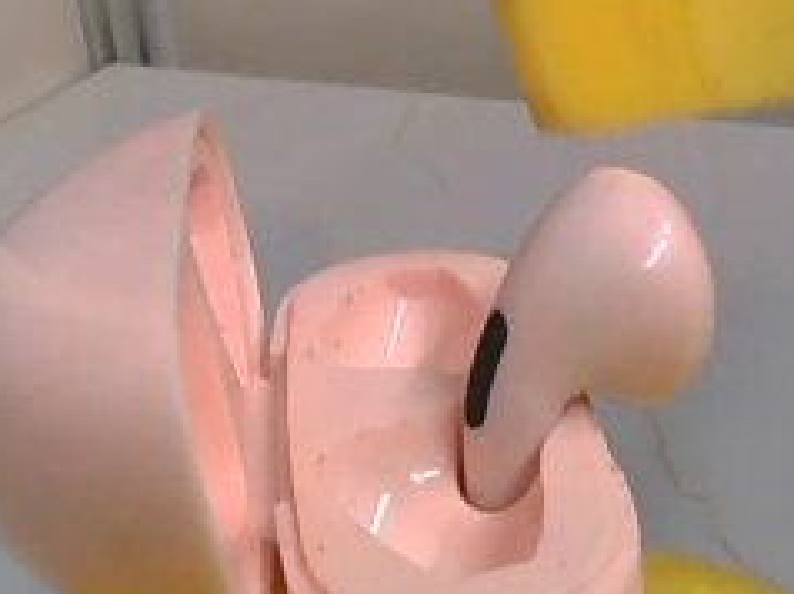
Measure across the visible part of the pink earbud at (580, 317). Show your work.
Physical span ≈ 1.9 cm
Edge pixels: (467, 394), (700, 238)
Span in the image = √((700 - 467)² + (394 - 238)²) = 280 px
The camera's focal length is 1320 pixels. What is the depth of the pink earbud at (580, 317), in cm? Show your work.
Depth = focal length × physical span / span in the image = 1320 × 1.9 / 280 = 9.0 cm
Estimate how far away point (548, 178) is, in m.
0.576
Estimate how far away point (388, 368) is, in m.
0.097
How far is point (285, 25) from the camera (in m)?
0.776
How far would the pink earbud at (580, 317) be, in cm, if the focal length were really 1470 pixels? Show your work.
Depth = focal length × physical span / span in the image = 1470 × 1.9 / 280 = 10.0 cm
